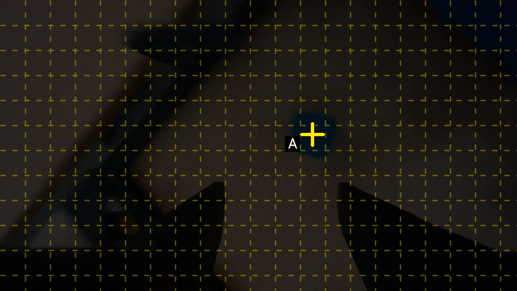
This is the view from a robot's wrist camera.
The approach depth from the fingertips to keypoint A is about 0.096 m.
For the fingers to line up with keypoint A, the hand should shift 0.029 m right.
